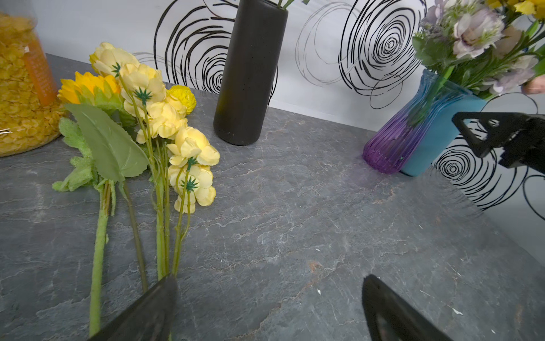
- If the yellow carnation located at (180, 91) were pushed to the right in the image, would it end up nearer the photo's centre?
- yes
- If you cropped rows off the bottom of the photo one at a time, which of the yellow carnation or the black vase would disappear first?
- the yellow carnation
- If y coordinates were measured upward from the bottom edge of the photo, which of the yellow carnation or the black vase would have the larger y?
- the black vase
